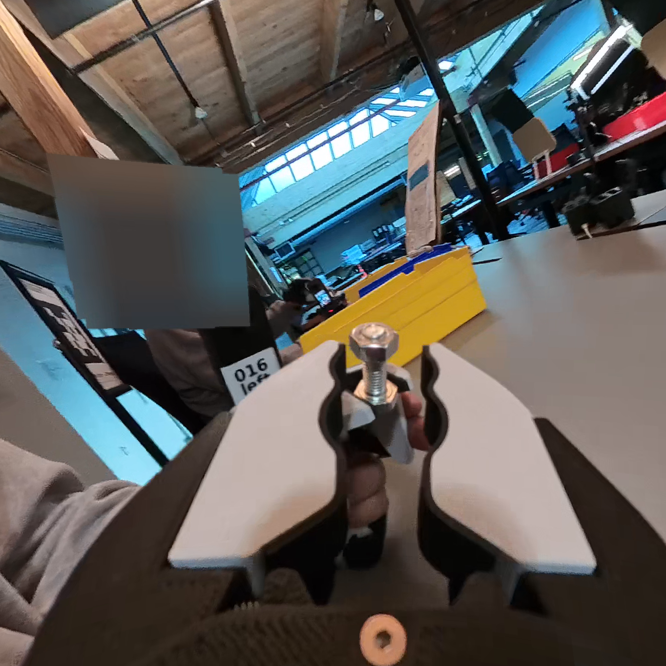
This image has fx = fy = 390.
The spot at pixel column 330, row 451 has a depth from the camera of 8.3cm.
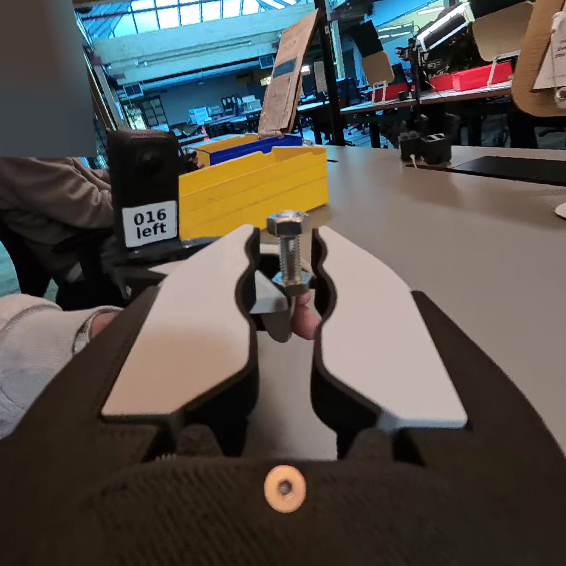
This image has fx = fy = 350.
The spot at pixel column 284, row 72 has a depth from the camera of 132.0cm.
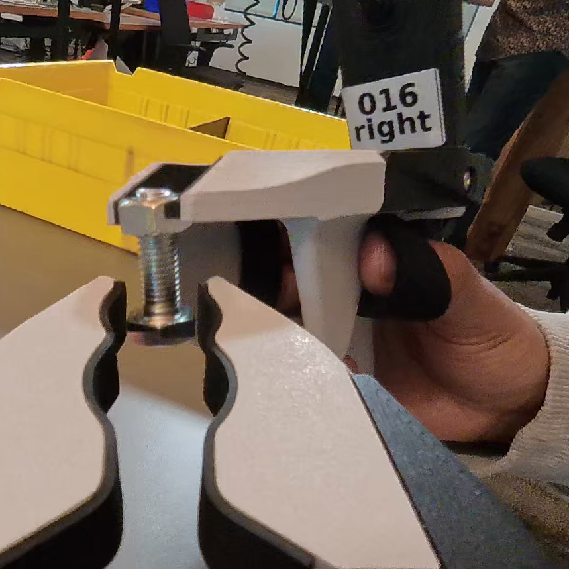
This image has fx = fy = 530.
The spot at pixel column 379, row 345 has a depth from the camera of 22.1cm.
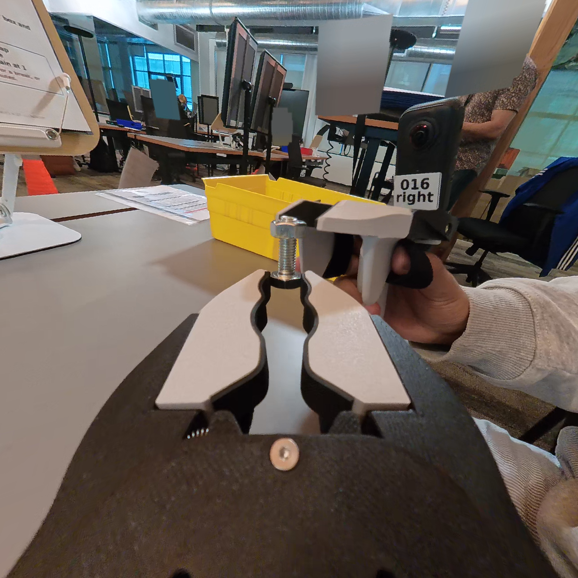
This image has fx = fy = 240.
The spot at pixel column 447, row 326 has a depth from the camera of 20.9cm.
